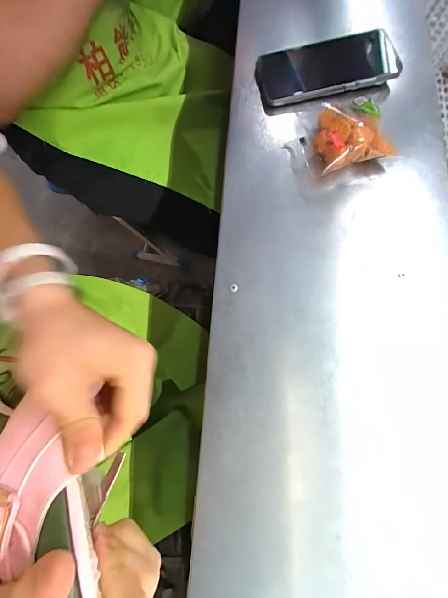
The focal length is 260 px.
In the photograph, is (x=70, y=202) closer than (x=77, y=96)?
No

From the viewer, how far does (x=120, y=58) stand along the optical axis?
440 millimetres

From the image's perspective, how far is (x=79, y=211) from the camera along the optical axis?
3.343 ft

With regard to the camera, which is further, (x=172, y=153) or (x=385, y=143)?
(x=172, y=153)

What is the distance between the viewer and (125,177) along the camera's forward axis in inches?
18.52

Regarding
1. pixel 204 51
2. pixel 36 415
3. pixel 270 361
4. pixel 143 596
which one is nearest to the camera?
pixel 143 596

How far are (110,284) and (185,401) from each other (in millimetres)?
316

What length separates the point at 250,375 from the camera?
24.4cm

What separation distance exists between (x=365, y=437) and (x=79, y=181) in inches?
24.46

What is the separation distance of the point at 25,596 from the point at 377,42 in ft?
1.82

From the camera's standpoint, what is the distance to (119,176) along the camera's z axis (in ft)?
1.54

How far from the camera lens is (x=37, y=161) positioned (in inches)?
19.84

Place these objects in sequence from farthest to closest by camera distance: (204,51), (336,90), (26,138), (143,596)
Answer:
(204,51) → (26,138) → (336,90) → (143,596)

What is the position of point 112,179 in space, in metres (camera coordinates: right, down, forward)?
(-0.208, -0.223, 0.478)

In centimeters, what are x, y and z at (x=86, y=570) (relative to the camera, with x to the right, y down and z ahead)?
(-6.8, 13.4, 12.7)

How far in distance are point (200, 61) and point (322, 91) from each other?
464 mm

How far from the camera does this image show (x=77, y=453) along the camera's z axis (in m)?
0.16

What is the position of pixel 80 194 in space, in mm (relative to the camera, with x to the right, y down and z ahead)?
(-304, -222, 541)

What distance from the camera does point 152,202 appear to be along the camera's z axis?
51.2 cm

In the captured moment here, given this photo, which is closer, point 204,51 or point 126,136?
point 126,136

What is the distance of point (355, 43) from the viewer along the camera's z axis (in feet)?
1.01

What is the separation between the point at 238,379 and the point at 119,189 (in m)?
0.44

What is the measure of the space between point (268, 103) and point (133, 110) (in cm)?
29.3
